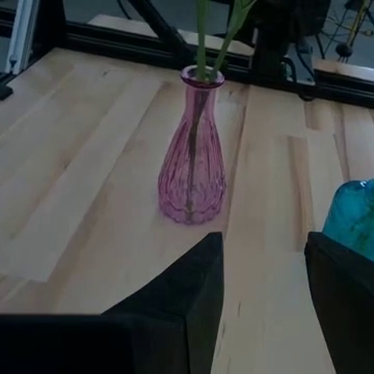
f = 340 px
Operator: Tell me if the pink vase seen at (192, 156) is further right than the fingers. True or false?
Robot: false
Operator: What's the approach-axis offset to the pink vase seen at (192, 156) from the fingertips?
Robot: About 20 cm along the axis.
